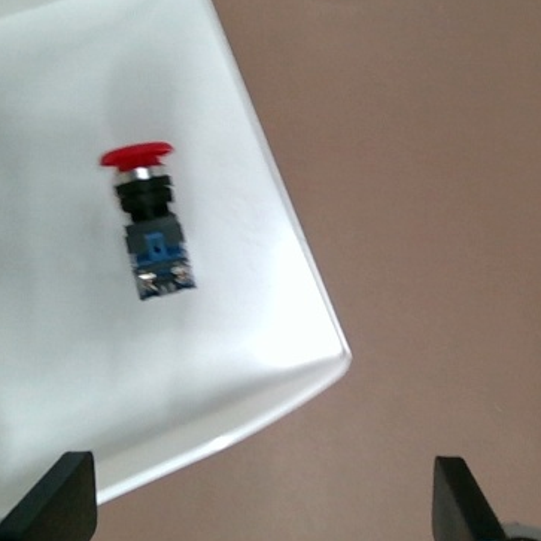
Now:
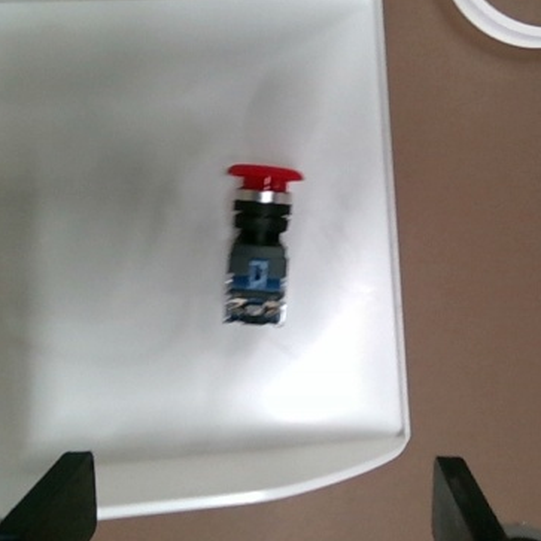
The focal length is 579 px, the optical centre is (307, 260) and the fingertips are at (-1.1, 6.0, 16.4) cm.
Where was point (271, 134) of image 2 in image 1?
[132, 118]
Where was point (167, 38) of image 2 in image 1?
[4, 56]
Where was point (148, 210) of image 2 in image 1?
[39, 224]
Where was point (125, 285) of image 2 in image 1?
[41, 298]
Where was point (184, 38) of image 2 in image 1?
[20, 51]
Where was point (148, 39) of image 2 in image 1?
out of view
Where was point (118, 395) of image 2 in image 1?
[68, 399]
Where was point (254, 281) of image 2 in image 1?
[155, 254]
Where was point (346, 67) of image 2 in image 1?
[183, 37]
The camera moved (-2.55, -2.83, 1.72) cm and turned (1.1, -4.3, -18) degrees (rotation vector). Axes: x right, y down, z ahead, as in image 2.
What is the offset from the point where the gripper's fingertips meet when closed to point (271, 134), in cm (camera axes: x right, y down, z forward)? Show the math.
Match in image 1: (132, 118)
Lens distortion: small
With the camera's turn undone = (132, 118) rotated by (-1.1, 4.3, 18) degrees = (228, 92)
Shift in x = 228 − 271 = -43 px
Pixels from centre = 228 − 307 = -79 px
Depth = (focal length × move right − pixels from centre × move ahead) ÷ shift = (579 × (-2.55) − (-79) × 1.72) ÷ (-43) = (-1476.45 − (-135.88)) ÷ (-43) = -1340.57 ÷ (-43) = 31.2 cm
Right of the camera = (x − centre x) × depth ÷ focal length = (271 − 307) × 31.2 ÷ 579 = -1.9 cm
Down from the camera = (y − centre y) × depth ÷ focal length = (134 − 260) × 31.2 ÷ 579 = -6.8 cm
From the fingertips = (right, down, depth) − fingertips = (-1.9, -6.8, 31.2) − (-1.1, 6.0, 16.4) = (-0.8, -12.8, 14.8) cm
Is that point where the fingertips would close? no
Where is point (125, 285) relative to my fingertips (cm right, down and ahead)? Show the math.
Match in image 1: (41, 298)
Lens distortion: small
With the camera's turn undone = (41, 298) rotated by (-1.1, 4.3, 18) degrees = (91, 233)
Shift in y = 233 − 285 = -52 px
Pixels from centre = 233 − 260 = -27 px
Depth = (focal length × move down − pixels from centre × move ahead) ÷ shift = (579 × (-2.83) − (-27) × 1.72) ÷ (-52) = (-1638.57 − (-46.44)) ÷ (-52) = -1592.13 ÷ (-52) = 30.6 cm
Right of the camera = (x − centre x) × depth ÷ focal length = (125 − 307) × 30.6 ÷ 579 = -9.6 cm
Down from the camera = (y − centre y) × depth ÷ focal length = (285 − 260) × 30.6 ÷ 579 = 1.3 cm
From the fingertips = (right, down, depth) − fingertips = (-9.6, 1.3, 30.6) − (-1.1, 6.0, 16.4) = (-8.5, -4.7, 14.2) cm
Is that point where the fingertips would close? no
